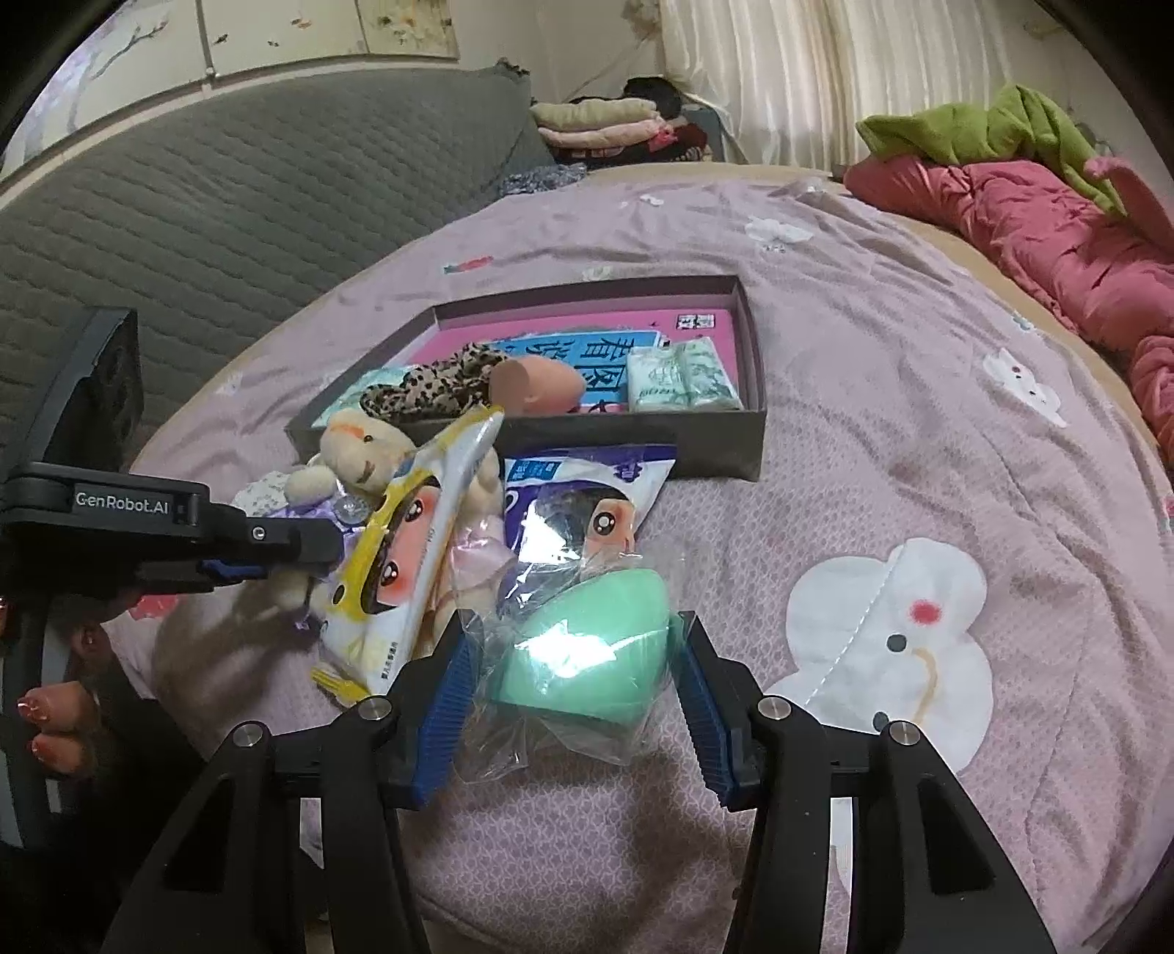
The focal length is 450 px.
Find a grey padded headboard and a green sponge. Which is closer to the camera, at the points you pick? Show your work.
Grey padded headboard: at (315, 187), depth ≈ 64.0 cm
Green sponge: at (588, 654), depth ≈ 10.0 cm
Comparison: 10.0 < 64.0
Closer to the camera: green sponge
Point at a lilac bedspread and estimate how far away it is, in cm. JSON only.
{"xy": [952, 544], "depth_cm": 14.8}
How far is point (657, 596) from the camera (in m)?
0.116
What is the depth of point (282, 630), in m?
0.188
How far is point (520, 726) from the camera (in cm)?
10.4
